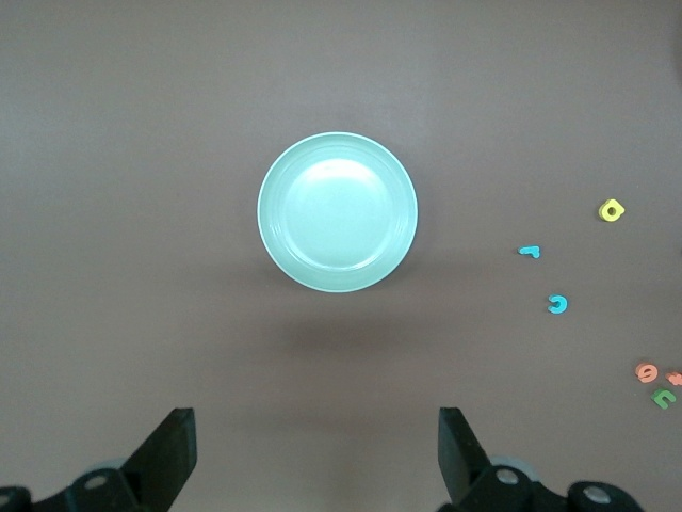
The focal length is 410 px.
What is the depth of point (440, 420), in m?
0.146
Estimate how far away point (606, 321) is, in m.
0.552
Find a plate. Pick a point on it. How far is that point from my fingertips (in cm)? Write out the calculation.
Where the fingertips would meet: pixel (318, 416), depth ≈ 16.4 cm
Plate: pixel (337, 200), depth ≈ 52.5 cm
Ahead = object depth - fingertip depth = 52.5 - 16.4 = 36.1 cm
Right of the fingertips ≈ 0.1 cm
Down from the fingertips ≈ -13.9 cm
Total distance = √(ahead² + right² + down²) = √(36.1² + 0.1² + (-13.9)²) = 38.7 cm
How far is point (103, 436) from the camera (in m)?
0.601
